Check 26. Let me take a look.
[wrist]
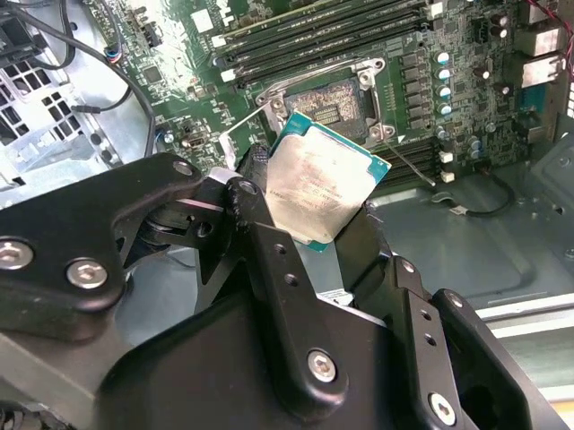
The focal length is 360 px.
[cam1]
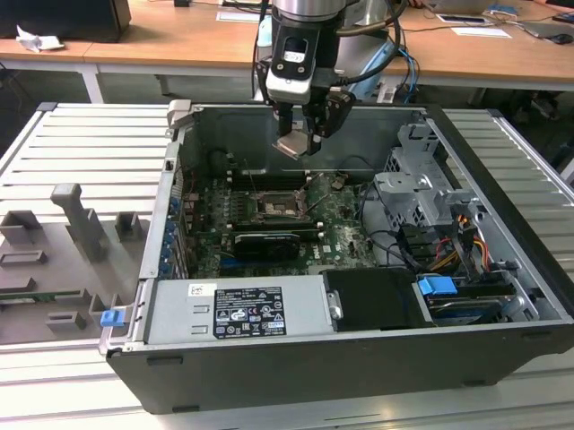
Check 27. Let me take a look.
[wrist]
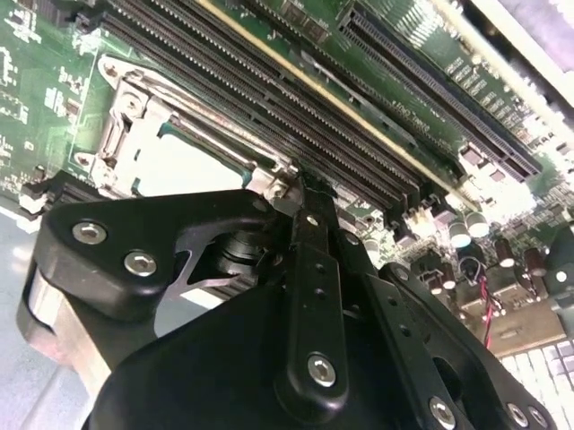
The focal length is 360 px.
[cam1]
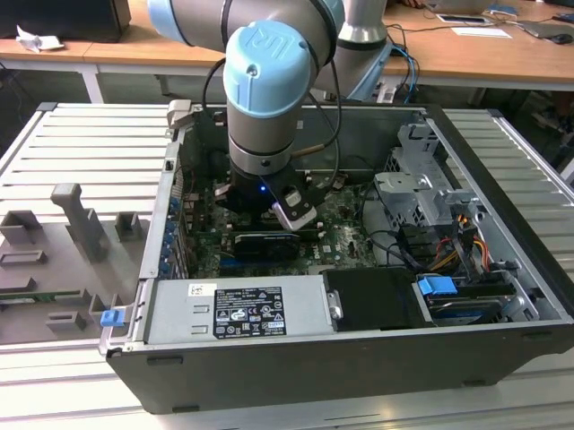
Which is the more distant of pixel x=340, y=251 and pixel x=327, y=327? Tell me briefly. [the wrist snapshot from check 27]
Looks like pixel x=340, y=251.
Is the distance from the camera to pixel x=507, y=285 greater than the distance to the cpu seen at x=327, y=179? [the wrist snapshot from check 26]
yes
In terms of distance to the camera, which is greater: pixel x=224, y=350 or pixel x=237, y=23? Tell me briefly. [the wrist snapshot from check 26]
pixel x=237, y=23
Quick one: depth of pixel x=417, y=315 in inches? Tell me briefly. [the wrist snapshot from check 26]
Around 3.6 in.
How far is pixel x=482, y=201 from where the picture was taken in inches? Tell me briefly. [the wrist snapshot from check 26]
11.5 in or so.
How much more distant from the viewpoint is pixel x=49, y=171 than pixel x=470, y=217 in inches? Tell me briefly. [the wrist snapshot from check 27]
Just about 0.9 in.
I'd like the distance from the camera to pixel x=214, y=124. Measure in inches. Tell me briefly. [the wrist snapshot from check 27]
Estimated at 5.6 in.
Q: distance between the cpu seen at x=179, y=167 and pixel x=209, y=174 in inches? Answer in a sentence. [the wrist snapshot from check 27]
They're about 0.5 in apart.
